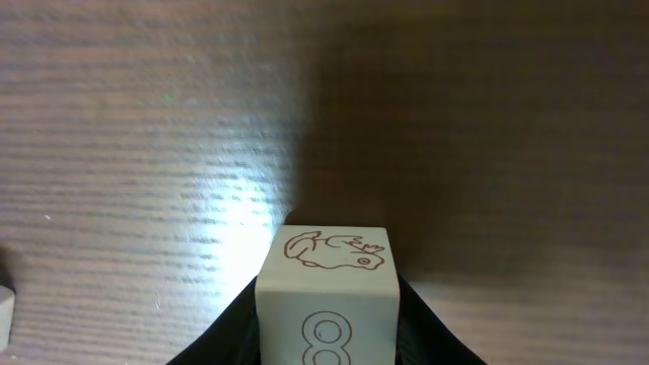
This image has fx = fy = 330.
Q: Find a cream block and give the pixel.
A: (327,289)
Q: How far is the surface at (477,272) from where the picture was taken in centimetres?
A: That's 9.6 cm.
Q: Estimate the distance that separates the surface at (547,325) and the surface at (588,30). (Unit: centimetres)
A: Best guess: 8.3 cm.
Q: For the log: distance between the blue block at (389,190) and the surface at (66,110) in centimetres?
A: I can't answer that: there isn't a blue block in the photo.
